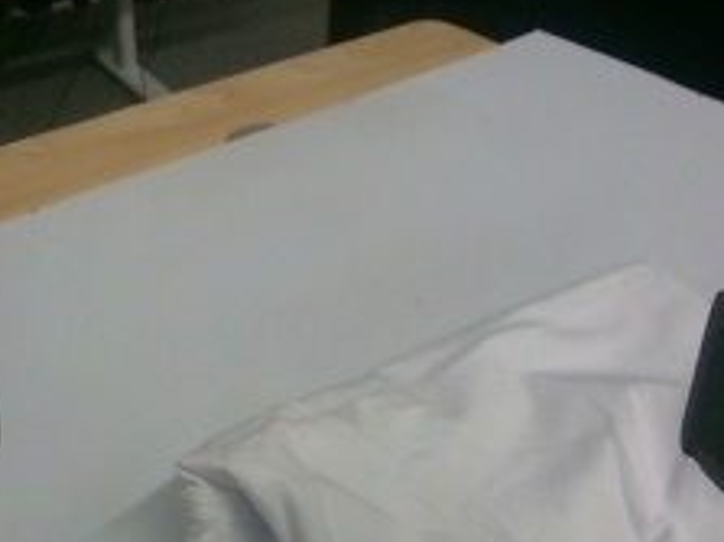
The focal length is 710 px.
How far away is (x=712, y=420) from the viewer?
0.088m

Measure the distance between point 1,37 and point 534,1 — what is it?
1428 mm

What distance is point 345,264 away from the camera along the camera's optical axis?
30.9cm

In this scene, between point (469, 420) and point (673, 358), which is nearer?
point (469, 420)

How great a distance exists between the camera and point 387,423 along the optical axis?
0.776ft

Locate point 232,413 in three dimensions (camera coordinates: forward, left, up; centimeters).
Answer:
(24.0, 4.5, -5.0)

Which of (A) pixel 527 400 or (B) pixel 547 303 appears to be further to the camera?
(B) pixel 547 303

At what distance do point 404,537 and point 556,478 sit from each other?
0.186 ft

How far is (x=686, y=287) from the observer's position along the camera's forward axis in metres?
0.326

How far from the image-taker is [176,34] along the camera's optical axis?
1.971 meters

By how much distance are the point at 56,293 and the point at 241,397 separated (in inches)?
3.61

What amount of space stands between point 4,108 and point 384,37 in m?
1.320

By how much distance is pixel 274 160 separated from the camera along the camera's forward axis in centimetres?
36.8

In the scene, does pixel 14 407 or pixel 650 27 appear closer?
pixel 14 407

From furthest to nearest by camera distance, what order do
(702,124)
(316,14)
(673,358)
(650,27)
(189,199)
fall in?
(316,14), (650,27), (702,124), (189,199), (673,358)

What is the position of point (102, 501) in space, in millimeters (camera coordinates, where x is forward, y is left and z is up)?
(206, 80, -71)

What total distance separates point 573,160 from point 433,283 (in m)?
0.142

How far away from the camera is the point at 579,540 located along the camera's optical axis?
214 mm

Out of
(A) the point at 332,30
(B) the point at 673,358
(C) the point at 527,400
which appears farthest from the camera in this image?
(A) the point at 332,30

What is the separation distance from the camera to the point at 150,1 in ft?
6.980

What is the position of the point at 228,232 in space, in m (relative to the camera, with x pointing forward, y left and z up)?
(0.316, 0.061, 0.018)

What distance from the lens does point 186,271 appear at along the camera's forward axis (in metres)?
0.292

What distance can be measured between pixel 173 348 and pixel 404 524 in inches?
4.21
